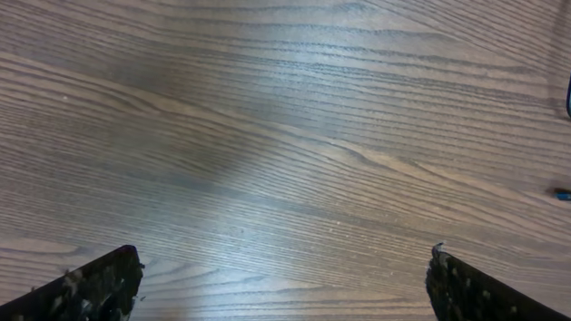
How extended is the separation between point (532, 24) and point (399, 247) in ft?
0.84

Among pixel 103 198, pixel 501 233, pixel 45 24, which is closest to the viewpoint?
pixel 45 24

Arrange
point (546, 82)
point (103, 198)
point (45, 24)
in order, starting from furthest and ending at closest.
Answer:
point (546, 82)
point (103, 198)
point (45, 24)

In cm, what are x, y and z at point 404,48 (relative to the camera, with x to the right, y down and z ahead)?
(10.8, -10.2, 26.6)

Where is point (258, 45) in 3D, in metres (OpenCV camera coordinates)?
(-0.023, -0.097, 0.250)

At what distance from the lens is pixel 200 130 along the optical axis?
26.4cm

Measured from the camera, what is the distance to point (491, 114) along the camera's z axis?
296 mm

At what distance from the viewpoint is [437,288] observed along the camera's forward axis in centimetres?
9.0

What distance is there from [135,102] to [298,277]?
0.24 meters

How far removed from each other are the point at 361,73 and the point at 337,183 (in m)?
0.11

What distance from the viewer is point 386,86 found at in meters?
0.27

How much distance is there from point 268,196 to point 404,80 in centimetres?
17.0

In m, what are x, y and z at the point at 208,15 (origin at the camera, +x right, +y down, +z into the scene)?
(-0.062, -0.117, 0.238)

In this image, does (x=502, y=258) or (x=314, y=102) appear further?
(x=502, y=258)

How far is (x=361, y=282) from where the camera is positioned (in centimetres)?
33.8

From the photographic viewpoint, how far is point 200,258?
0.992ft

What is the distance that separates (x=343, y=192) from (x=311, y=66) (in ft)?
0.42

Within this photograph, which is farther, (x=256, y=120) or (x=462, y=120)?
(x=462, y=120)

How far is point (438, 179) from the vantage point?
0.31 metres

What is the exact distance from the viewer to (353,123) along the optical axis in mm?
281

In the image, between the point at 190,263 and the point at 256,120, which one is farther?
the point at 190,263

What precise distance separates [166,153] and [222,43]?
0.358 feet

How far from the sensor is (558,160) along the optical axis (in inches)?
12.73
